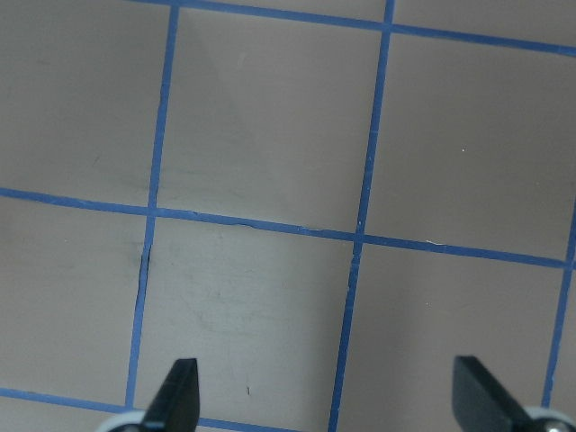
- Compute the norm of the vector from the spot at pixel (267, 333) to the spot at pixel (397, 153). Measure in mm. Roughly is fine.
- Around 254 mm.
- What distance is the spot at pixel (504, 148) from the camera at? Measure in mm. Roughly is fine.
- Around 469 mm.
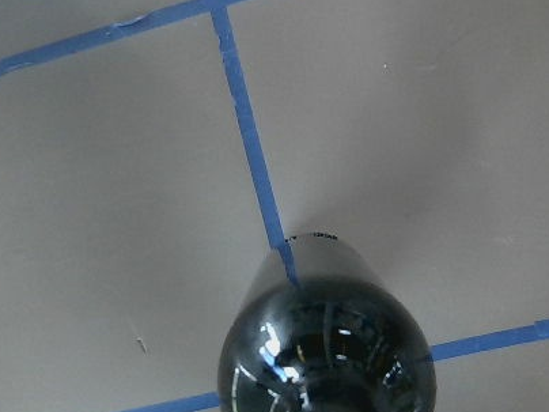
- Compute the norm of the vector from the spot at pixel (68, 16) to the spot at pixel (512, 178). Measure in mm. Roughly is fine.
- Around 286 mm.
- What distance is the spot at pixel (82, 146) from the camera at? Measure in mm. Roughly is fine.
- Around 402 mm.
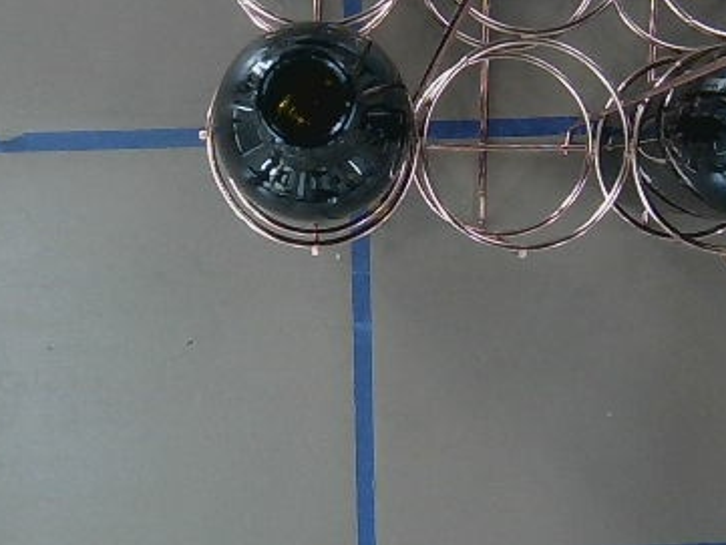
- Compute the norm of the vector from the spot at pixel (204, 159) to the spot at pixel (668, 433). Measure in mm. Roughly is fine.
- Around 293 mm.
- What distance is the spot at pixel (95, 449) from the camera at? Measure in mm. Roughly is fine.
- Around 507 mm.
